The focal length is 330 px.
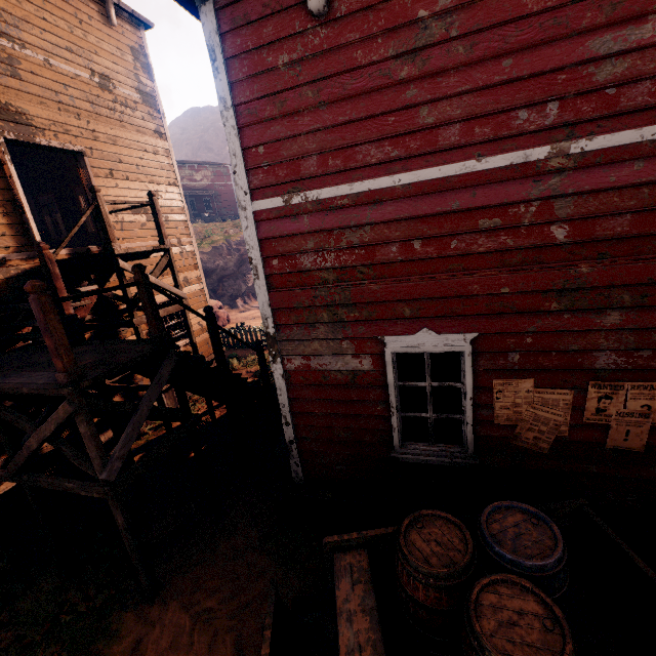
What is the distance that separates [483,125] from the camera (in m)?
2.98

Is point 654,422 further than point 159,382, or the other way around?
point 159,382

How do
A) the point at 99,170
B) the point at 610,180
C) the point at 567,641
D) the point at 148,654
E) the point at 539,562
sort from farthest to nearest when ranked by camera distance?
1. the point at 99,170
2. the point at 148,654
3. the point at 610,180
4. the point at 539,562
5. the point at 567,641

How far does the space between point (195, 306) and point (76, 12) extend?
303 inches

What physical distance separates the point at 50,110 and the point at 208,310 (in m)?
5.99

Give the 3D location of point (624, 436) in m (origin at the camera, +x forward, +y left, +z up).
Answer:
(3.41, -3.09, -1.12)

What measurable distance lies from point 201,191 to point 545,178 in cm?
4126

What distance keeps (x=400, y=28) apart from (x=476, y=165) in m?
1.39

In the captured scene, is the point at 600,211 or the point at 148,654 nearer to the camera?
the point at 600,211

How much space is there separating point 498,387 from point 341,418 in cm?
196

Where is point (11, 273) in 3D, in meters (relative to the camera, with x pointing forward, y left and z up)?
(6.39, 6.16, 1.07)

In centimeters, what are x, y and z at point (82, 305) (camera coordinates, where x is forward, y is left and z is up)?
(585, 438, 39)

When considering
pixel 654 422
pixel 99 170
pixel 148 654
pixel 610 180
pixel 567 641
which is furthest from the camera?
pixel 99 170

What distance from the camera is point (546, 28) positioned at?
266 cm

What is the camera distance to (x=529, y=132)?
9.50 ft

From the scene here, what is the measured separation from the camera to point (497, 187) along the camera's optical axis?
310 centimetres

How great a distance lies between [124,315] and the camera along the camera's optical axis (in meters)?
8.64

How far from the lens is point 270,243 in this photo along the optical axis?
3.95 m

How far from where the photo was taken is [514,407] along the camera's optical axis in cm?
367

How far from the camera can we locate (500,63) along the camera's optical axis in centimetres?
281

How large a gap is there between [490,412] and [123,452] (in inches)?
180

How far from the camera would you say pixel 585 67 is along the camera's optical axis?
2.67 m

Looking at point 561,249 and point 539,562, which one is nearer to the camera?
point 539,562
